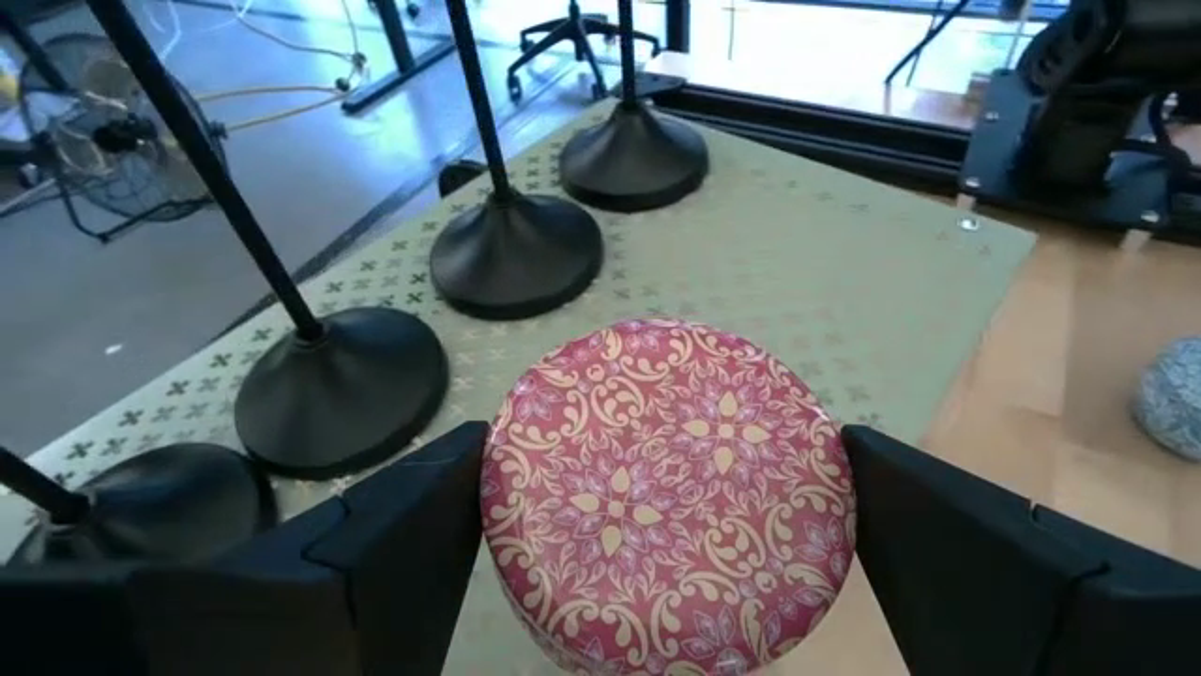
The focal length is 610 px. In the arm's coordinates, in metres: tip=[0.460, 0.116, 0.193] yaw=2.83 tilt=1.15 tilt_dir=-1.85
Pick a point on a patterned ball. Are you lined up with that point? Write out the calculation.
Patterned ball: pixel (661, 477)
Going straight down, the gripper lands at: (662, 450)
Offset right in the picture ≈ -0.001 m
Offset up in the picture ≈ -0.010 m
Picture right, in the arm's axes = (cos(yaw), sin(yaw)) = (cos(2.83), sin(2.83)) = (-0.952, 0.307)
Picture up, in the arm's axes = (-sin(yaw), cos(yaw)) = (-0.307, -0.952)
Move = offset right × picture right + offset up × picture up = -0.001 × (-0.952, 0.307) + (-0.010) × (-0.307, -0.952) = (0.004, 0.009) m
Target = tip + move = (0.460, 0.116) + (0.004, 0.009) = (0.464, 0.125) m
Distance to move = √(0.004² + 0.009²) = 0.010 m
Lined up (within 0.02 m)? 0.010 < 0.02, so yes
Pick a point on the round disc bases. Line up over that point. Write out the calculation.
Round disc bases: pixel (342, 384)
Going straight down, the gripper lands at: (662, 450)
Offset right in the picture ≈ -0.092 m
Offset up in the picture ≈ 0.057 m
Picture right, in the arm's axes = (cos(yaw), sin(yaw)) = (cos(2.83), sin(2.83)) = (-0.952, 0.307)
Picture up, in the arm's axes = (-sin(yaw), cos(yaw)) = (-0.307, -0.952)
Move = offset right × picture right + offset up × picture up = -0.092 × (-0.952, 0.307) + 0.057 × (-0.307, -0.952) = (0.070, -0.083) m
Target = tip + move = (0.460, 0.116) + (0.070, -0.083) = (0.530, 0.033) m
Distance to move = √(0.070² + (-0.083)²) = 0.109 m
Lined up before the move (within 0.02 m)? 0.109 ≥ 0.02, so no
